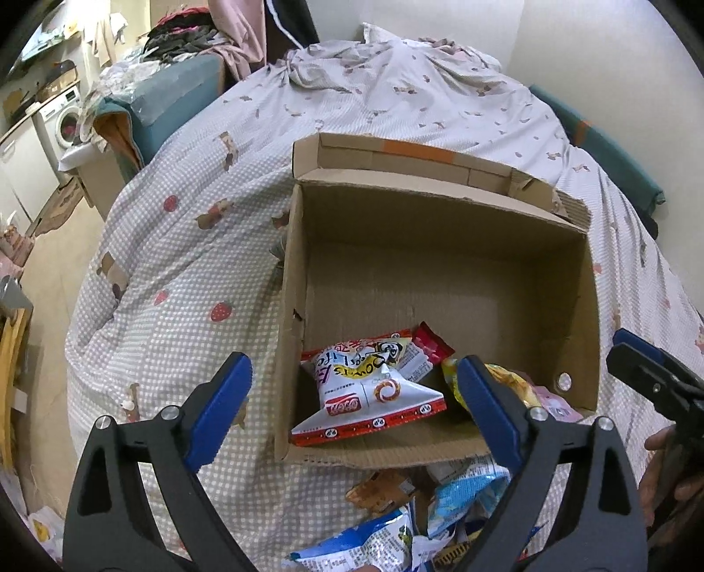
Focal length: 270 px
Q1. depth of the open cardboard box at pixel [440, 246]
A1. 26.5cm

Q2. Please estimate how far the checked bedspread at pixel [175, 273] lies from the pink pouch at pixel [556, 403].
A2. 42.9cm

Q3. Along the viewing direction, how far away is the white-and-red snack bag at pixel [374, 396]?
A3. 15.8cm

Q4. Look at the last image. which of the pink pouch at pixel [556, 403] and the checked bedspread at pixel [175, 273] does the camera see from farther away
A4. the checked bedspread

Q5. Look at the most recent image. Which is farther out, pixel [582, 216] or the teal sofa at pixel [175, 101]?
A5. the teal sofa at pixel [175, 101]

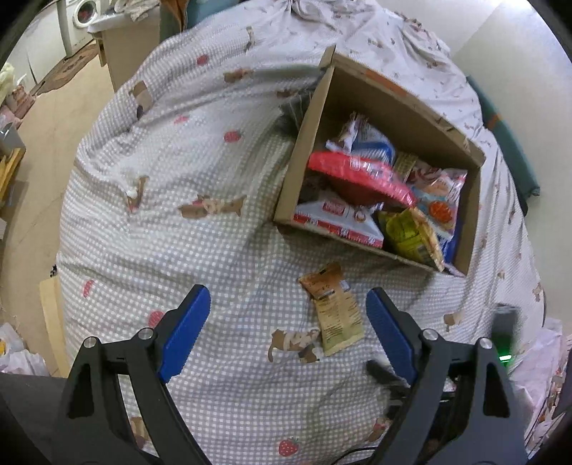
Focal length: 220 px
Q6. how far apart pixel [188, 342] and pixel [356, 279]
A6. 23.0cm

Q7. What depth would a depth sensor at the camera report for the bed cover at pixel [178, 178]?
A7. 24.0cm

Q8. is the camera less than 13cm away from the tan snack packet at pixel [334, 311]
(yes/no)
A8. no

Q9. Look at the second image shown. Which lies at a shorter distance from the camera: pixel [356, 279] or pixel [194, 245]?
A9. pixel [194, 245]

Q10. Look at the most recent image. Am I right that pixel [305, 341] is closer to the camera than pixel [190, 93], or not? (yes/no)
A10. yes

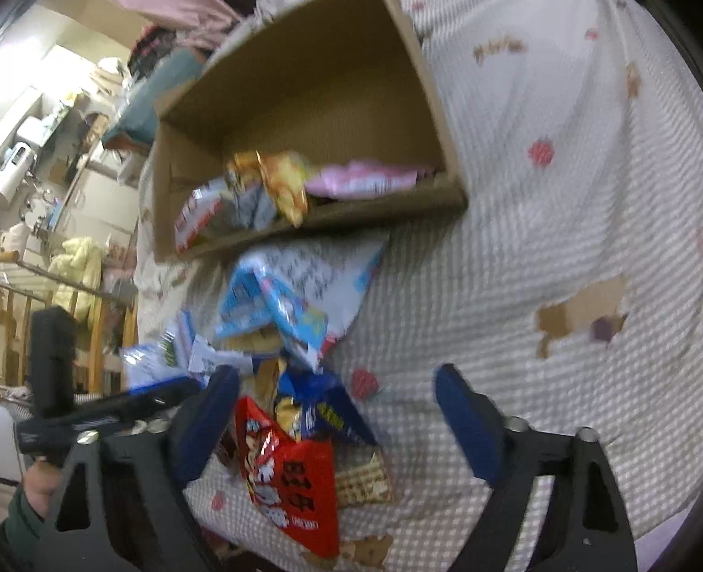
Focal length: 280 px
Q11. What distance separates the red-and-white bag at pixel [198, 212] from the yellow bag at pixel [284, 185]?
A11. 11.3cm

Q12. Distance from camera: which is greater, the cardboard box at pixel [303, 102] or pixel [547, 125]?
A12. the cardboard box at pixel [303, 102]

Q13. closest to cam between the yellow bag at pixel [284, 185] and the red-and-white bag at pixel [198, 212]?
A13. the yellow bag

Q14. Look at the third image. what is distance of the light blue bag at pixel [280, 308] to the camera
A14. 16.4cm

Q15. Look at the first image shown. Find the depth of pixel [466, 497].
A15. 13.5cm

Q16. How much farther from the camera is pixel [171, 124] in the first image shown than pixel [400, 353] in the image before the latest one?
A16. 24.8cm

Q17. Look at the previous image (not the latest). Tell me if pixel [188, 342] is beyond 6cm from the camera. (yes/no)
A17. yes

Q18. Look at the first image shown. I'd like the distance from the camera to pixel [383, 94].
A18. 69.9cm

